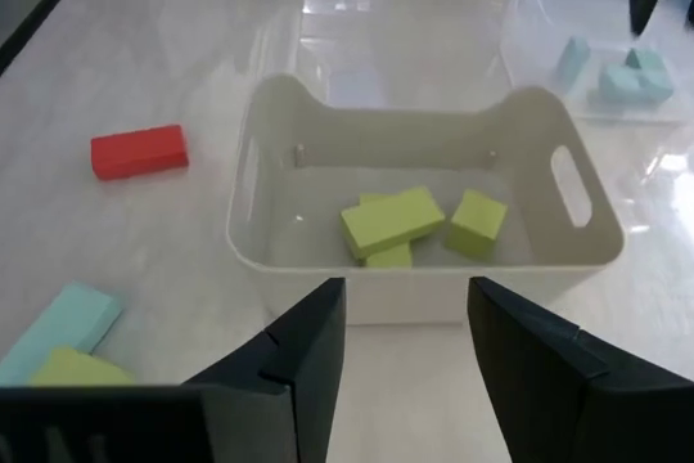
**If the long yellow-green block @ (396,219) were shoved straight away from the red block @ (144,152), which way would it slide in the camera's view, right or left?**
right

**Which of the small teal block @ (576,55) or the red block @ (144,152) has the larger y coordinate if y increases downward in the image?**
the red block

**Annotating this image, I draw a line starting at the small teal block @ (576,55) and ending at the gripper. Does it head right or left?**
left

**Sweeping your eyes left to right across the picture, which one do you see second, the red block @ (144,152) or the long yellow-green block @ (396,219)?**
the long yellow-green block

**Coming at the small teal block @ (576,55) from the side nearest the gripper: is that from the right or left in the image?**
left

**If the camera's view of one object were obstructed by the other after lining them up, which would be getting obstructed, the long yellow-green block @ (396,219) or the small teal block @ (576,55)?**
the small teal block

